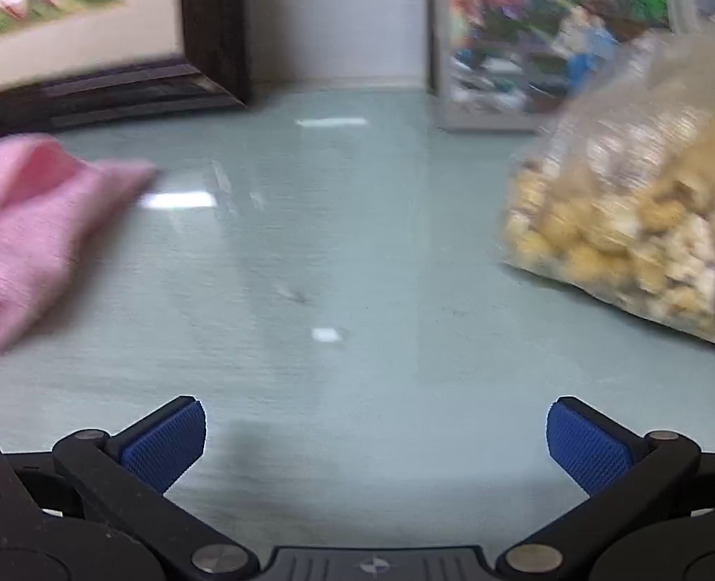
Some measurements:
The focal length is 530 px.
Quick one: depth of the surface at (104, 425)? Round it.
17 cm
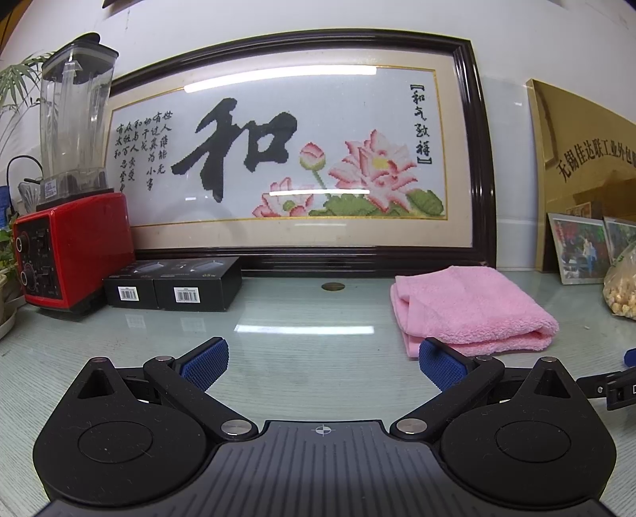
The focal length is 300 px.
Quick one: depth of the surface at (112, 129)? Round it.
50 cm
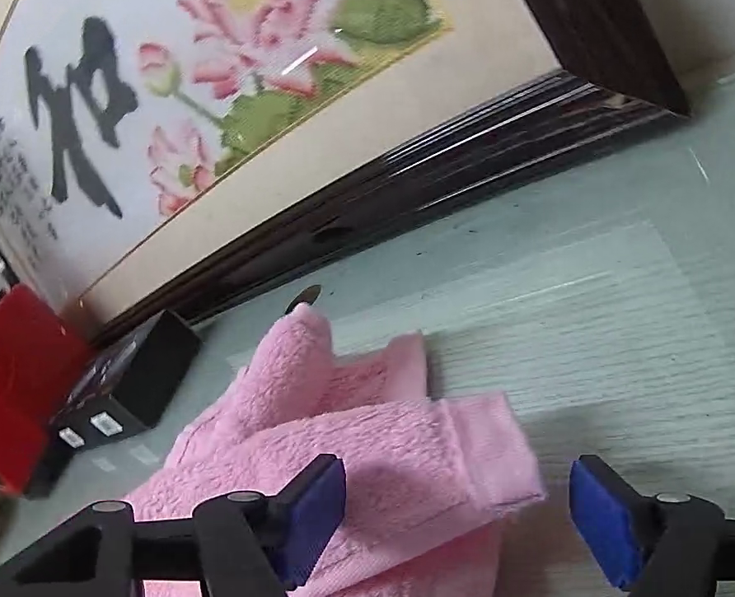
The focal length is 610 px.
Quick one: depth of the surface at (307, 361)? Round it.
26 cm
